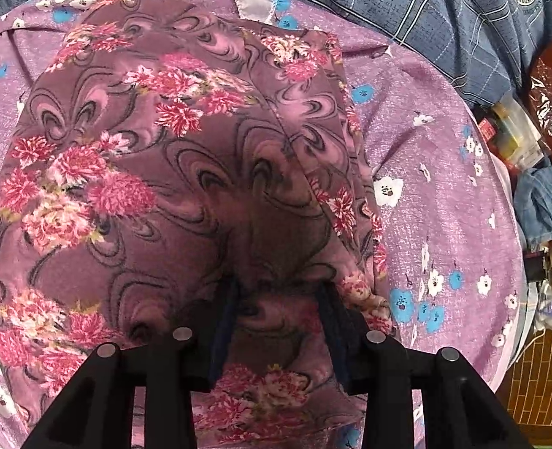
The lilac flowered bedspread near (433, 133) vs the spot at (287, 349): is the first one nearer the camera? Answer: no
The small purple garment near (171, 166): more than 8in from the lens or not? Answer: no
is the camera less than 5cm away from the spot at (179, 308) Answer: no
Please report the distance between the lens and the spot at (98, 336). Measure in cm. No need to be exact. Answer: 9cm, roughly.
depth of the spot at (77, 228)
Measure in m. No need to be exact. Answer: Roughly 0.09m from the viewpoint.
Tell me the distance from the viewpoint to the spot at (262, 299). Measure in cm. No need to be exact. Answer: 11cm or so.
